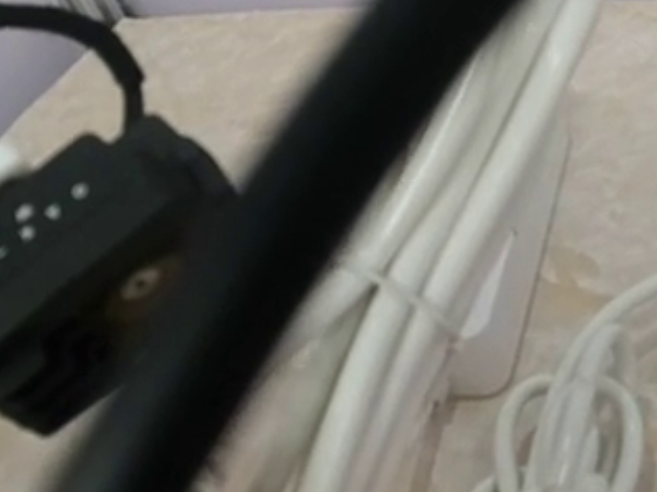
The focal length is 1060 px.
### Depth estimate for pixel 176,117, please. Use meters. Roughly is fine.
0.64

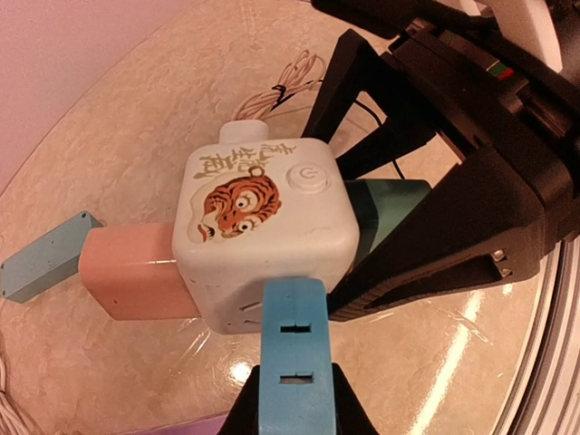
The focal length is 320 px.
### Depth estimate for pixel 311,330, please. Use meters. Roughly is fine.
0.07

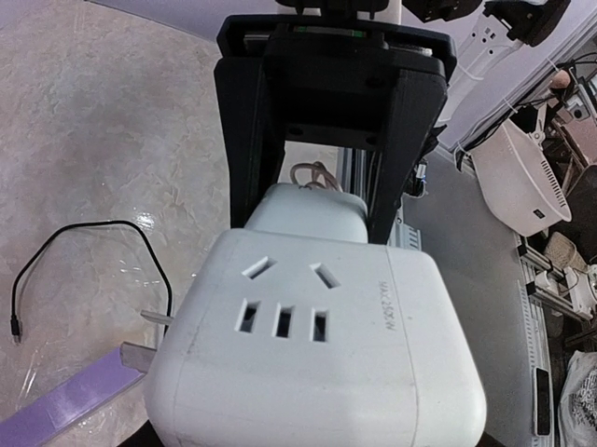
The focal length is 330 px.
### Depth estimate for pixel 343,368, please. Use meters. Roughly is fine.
0.05

